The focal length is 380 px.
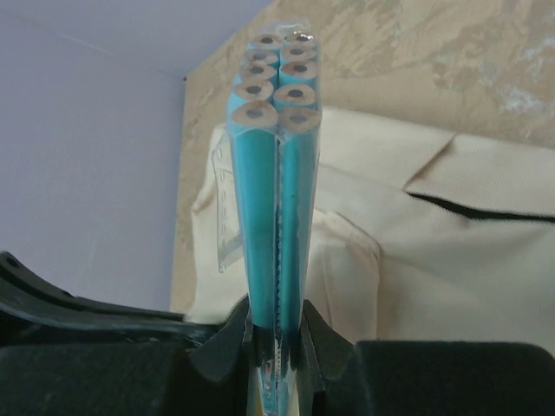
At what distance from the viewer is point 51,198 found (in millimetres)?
564

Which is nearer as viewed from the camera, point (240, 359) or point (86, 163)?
point (240, 359)

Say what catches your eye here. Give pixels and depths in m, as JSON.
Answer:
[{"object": "bag", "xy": [517, 261], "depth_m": 0.213}]

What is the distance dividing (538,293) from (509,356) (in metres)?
0.21

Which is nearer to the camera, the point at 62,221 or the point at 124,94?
the point at 62,221

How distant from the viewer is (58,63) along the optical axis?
1.948ft

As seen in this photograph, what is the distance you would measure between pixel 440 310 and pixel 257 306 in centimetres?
18.4

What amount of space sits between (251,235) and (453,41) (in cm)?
28.0

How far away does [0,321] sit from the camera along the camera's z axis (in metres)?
0.16

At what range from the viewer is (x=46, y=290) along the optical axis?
0.19 meters

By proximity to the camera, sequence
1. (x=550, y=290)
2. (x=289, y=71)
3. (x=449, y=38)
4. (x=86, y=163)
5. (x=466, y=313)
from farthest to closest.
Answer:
(x=86, y=163)
(x=449, y=38)
(x=466, y=313)
(x=550, y=290)
(x=289, y=71)

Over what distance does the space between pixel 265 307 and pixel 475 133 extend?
0.23m

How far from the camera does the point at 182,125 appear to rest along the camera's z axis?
28.03 inches

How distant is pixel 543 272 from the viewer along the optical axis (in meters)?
0.20

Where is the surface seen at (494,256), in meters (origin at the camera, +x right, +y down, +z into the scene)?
(0.130, 0.029, 0.221)

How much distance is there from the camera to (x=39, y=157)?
0.56m

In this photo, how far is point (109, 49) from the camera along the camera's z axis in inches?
25.16

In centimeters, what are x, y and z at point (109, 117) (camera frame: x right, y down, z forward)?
(-28.0, -15.1, 63.2)
